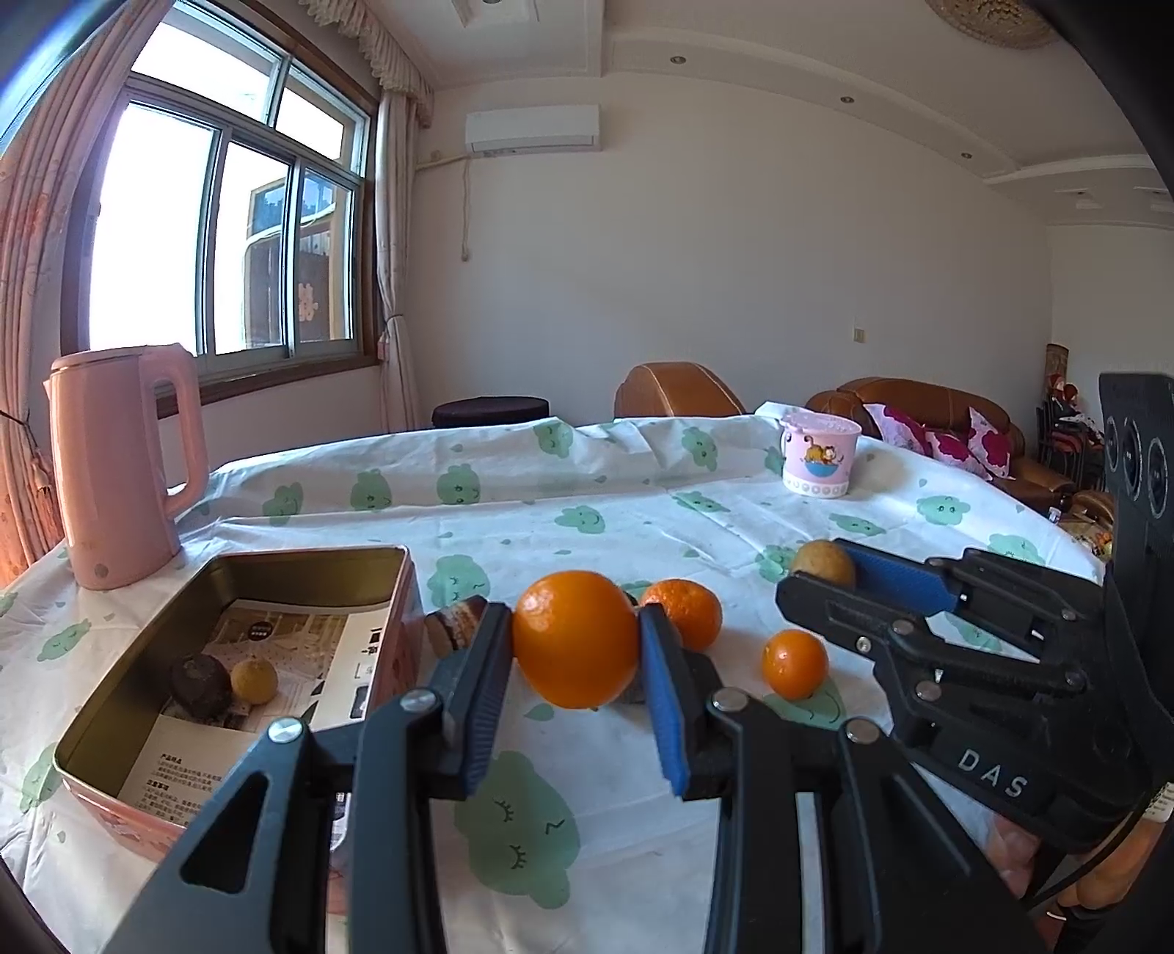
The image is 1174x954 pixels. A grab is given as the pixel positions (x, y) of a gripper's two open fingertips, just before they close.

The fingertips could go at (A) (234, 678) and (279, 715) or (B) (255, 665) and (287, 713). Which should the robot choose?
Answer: B

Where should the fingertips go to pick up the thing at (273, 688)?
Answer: [[242, 735], [288, 654]]

